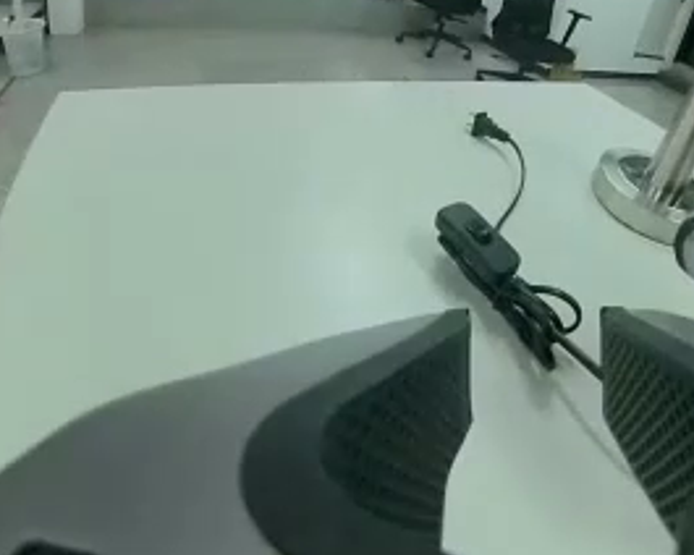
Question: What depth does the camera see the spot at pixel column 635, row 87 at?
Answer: about 285.6 cm

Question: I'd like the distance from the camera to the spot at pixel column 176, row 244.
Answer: about 27.8 cm

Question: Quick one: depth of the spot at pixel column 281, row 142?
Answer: about 36.2 cm

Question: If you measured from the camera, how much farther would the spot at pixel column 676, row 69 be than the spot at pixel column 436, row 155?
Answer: about 265.8 cm

